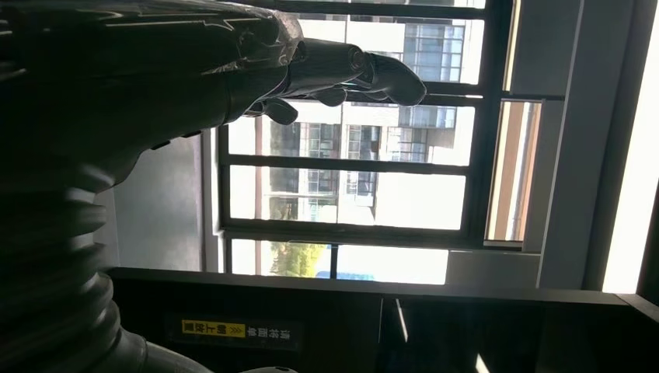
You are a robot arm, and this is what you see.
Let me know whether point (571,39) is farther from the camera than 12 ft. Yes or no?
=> No.
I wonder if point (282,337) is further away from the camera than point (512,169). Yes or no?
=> No.
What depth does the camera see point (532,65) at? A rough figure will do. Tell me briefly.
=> Point (532,65) sits about 8 ft away.
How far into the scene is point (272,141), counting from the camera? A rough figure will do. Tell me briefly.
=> 10 ft, roughly.
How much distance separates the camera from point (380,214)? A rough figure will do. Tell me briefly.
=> Depth: 10 ft.
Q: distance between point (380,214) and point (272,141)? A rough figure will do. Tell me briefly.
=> Looks like 4 ft.
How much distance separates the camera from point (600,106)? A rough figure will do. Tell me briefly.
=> Close to 8 ft.
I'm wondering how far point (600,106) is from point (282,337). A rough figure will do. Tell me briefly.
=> About 9 ft, straight-line.
